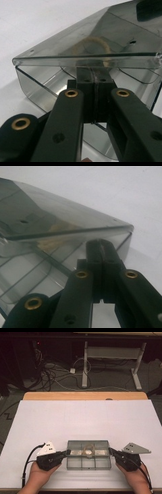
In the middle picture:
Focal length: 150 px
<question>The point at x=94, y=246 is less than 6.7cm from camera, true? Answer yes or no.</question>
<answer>No</answer>
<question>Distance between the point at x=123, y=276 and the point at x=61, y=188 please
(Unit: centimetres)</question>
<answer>About 29.0cm</answer>
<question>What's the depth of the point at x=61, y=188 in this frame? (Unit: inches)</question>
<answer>About 12.4in</answer>
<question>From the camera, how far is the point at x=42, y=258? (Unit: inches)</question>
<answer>About 7.3in</answer>
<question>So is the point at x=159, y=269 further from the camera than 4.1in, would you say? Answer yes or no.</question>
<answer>Yes</answer>
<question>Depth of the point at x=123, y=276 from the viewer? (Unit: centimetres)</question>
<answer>About 6.9cm</answer>
